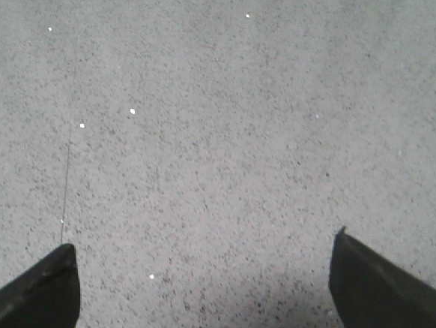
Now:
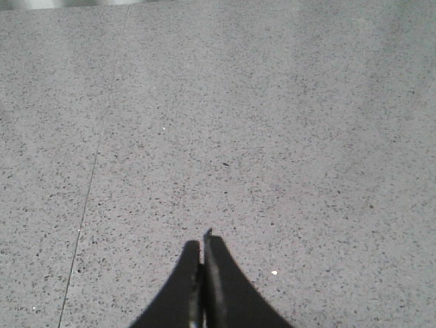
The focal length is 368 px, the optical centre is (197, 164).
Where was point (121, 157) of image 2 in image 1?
[94, 144]
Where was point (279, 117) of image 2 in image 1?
[243, 89]
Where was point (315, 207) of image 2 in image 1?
[277, 178]
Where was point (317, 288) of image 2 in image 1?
[280, 253]
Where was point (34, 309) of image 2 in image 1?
hidden
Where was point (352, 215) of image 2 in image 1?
[310, 183]
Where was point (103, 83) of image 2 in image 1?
[65, 63]
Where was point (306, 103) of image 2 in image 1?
[268, 72]
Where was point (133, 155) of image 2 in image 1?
[105, 140]
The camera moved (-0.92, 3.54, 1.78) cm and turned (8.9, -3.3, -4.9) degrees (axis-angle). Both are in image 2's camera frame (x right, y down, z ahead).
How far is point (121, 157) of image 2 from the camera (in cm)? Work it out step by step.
Same point in image 1: (94, 144)
Lens distortion: small
Without the rotation = (94, 144) rotated by (-8.9, 3.3, 4.9) degrees = (116, 193)
Shift in y = 193 - 157 = 36 px
Pixels from centre = 193 - 164 = 29 px
Depth = (focal length * move down - pixels from centre * move ahead) / shift = (368 * 3.54 - 29 * 1.78) / 36 = (1302.72 - 51.62) / 36 = 1251.1 / 36 = 34.8 cm
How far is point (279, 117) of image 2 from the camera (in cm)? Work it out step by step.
Same point in image 1: (243, 89)
Lens distortion: small
Without the rotation = (243, 89) rotated by (-8.9, 3.3, 4.9) degrees = (267, 152)
Shift in y = 152 - 117 = 35 px
Pixels from centre = 152 - 164 = -12 px
Depth = (focal length * move down - pixels from centre * move ahead) / shift = (368 * 3.54 - (-12) * 1.78) / 35 = (1302.72 - (-21.36)) / 35 = 1324.08 / 35 = 37.8 cm
